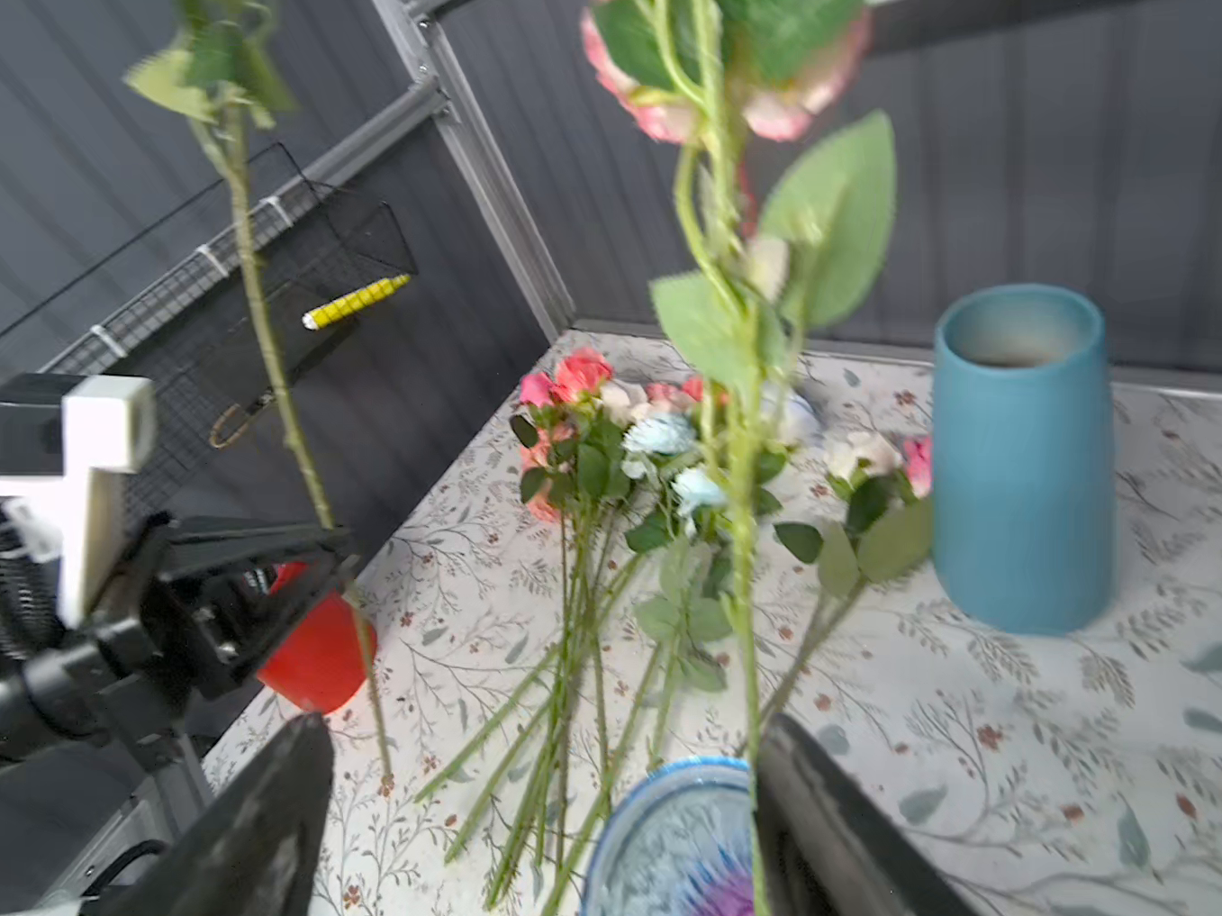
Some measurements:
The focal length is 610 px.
Question: How long is the teal cylinder vase from one end to the other?
Answer: 219 mm

Question: What's the depth of the red pencil cup in this frame?
Answer: 607 mm

Question: For this photo, is the pink rose near column 534, row 388 or the teal cylinder vase closer to the camera?
Answer: the teal cylinder vase

